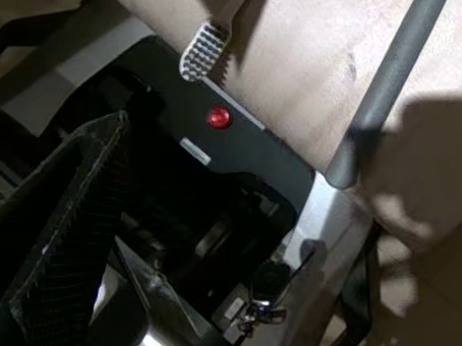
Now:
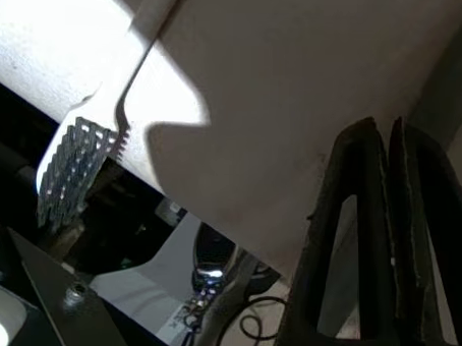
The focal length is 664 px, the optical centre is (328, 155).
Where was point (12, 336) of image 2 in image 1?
[109, 286]
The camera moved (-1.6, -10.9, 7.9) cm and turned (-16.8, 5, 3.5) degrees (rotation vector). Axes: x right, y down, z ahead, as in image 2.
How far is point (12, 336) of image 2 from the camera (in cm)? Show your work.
Same point in image 1: (109, 286)
Lens distortion: small
With the camera's turn undone = (109, 286) rotated by (16.8, -5, -3.5) degrees = (50, 106)
Shift in y = 106 - 336 = -230 px
Pixels from centre = 106 - 155 = -49 px
Depth = (focal length · move down - pixels from centre · move ahead) / shift = (664 · (-10.9) - (-49) · 7.9) / (-230) = (-7237.6 - (-387.1)) / (-230) = -6850.5 / (-230) = 29.8 cm
